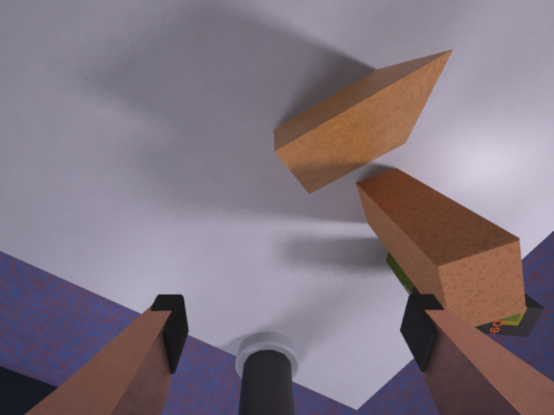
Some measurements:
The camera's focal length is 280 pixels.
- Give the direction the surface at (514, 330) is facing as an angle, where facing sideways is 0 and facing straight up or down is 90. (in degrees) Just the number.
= 90
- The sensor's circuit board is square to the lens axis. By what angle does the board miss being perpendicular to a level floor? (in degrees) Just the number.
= 69
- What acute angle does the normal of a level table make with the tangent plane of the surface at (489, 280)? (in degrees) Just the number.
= 90
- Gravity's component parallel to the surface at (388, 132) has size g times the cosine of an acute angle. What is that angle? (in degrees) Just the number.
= 33
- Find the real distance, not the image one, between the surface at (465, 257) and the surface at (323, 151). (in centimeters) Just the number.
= 12
